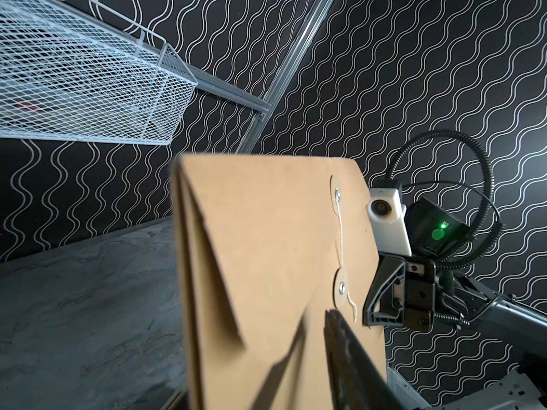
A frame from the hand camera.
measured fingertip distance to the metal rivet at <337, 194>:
3.9 inches
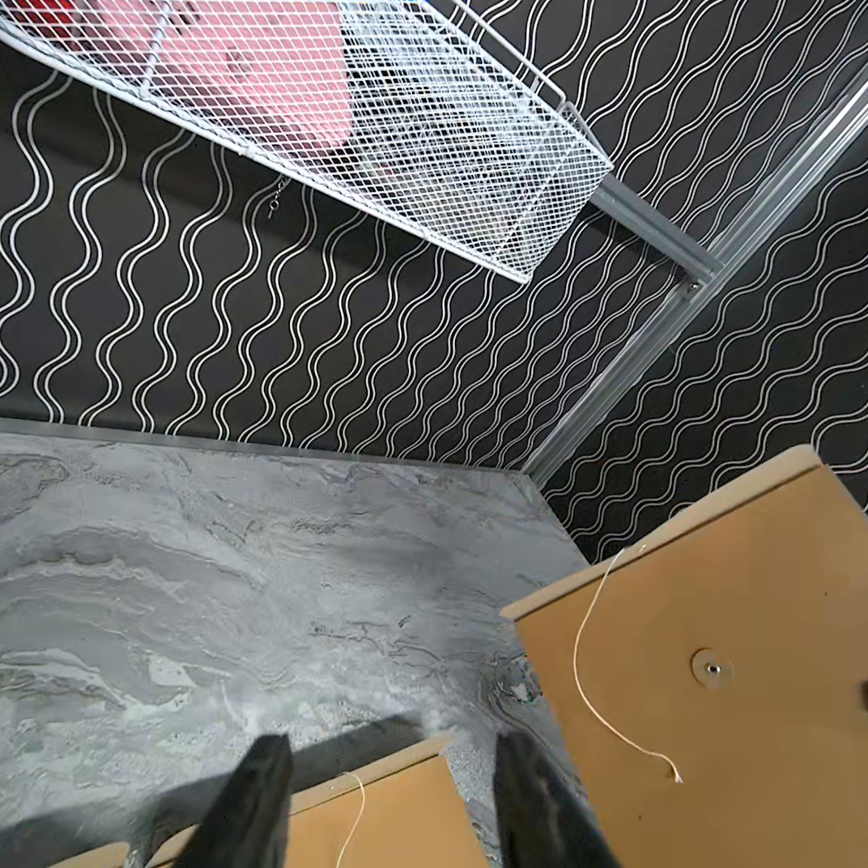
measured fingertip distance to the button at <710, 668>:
13.7 inches
